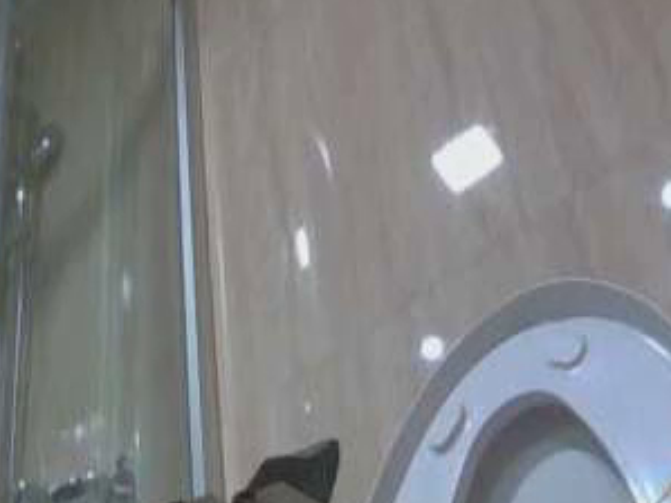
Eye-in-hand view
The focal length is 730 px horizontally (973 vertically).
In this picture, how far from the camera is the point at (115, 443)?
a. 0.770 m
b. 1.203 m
b
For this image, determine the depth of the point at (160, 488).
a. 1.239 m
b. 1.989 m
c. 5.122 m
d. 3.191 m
a
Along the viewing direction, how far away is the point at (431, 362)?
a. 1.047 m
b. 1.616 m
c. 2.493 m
a
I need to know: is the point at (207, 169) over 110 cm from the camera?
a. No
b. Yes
b
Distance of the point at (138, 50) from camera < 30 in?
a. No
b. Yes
a
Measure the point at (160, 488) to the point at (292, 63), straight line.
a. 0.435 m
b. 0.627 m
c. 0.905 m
b
